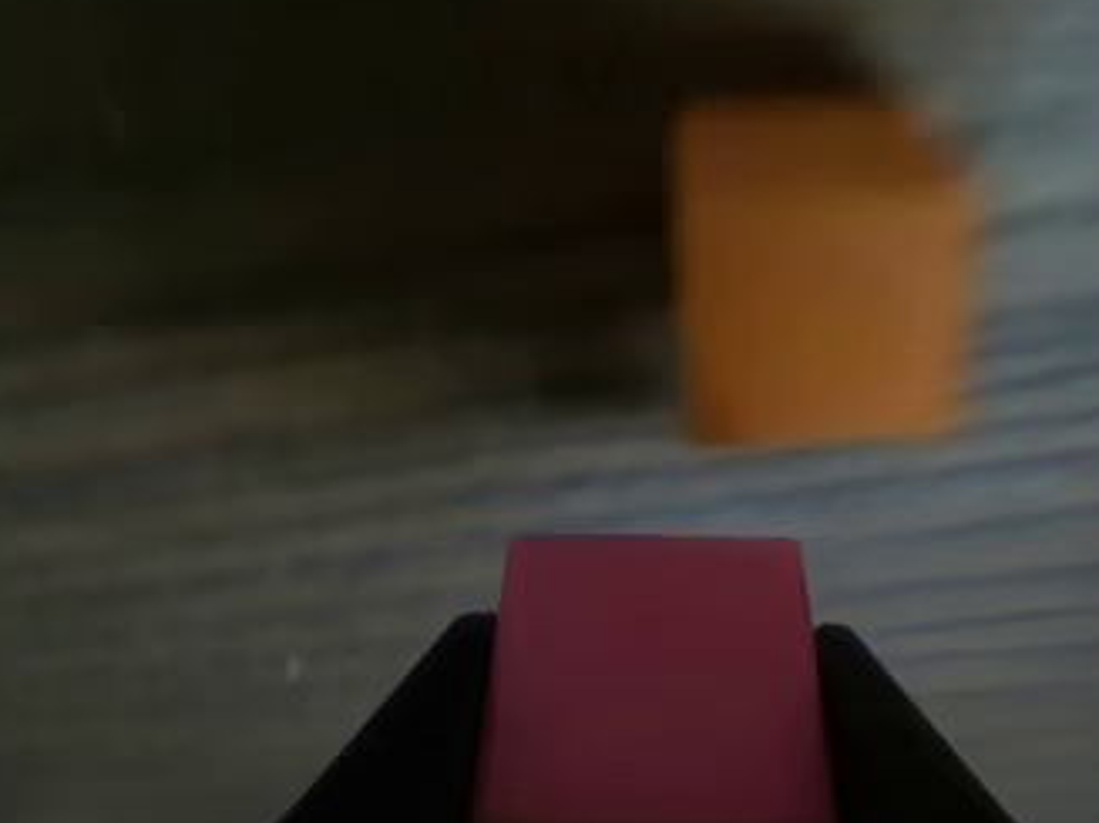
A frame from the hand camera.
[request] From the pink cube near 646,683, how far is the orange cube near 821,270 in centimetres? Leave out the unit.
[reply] 3.8
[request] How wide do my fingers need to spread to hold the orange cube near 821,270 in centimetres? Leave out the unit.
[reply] 2.7
